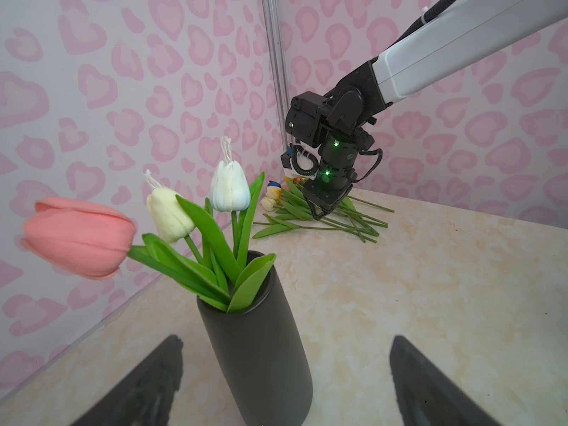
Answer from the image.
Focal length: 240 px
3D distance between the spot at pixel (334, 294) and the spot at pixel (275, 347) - 24.1 centimetres
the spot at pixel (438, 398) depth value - 6.5 centimetres
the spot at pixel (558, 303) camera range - 35.9 centimetres
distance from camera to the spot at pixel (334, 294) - 43.2 centimetres
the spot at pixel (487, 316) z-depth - 36.1 centimetres
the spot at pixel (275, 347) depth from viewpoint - 21.4 centimetres
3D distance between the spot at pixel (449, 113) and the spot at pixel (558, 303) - 39.2 centimetres
